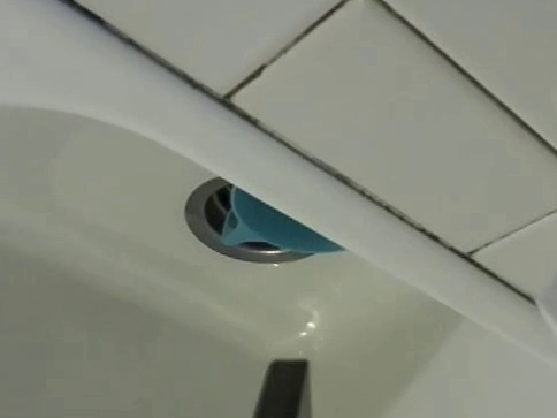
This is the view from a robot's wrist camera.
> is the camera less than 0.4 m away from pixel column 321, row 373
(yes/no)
no
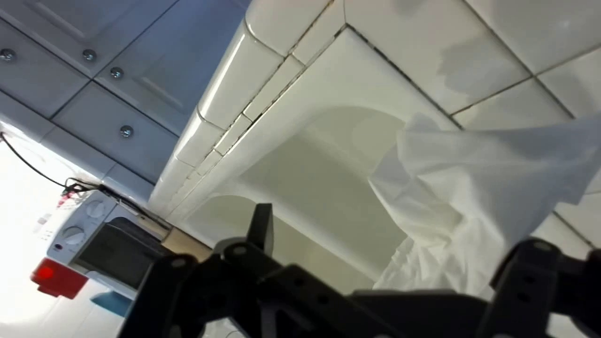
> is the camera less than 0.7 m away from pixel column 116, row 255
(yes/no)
no
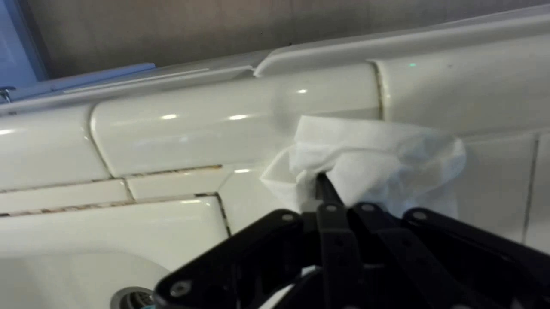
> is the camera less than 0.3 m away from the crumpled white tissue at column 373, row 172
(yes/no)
yes
